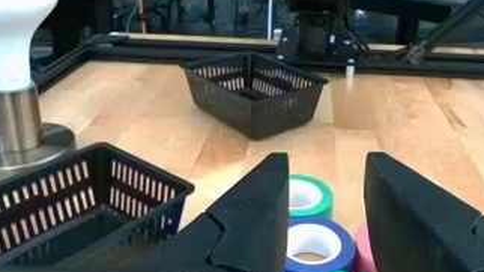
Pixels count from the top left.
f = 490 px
Which lies at a greater distance from the gripper's fingertips, the blue roll at x=320, y=236 or the black basket at x=277, y=104?
The black basket
Taking the green roll at x=310, y=194 as the starting point, is the black basket at x=277, y=104 up or down in the frame?
Up
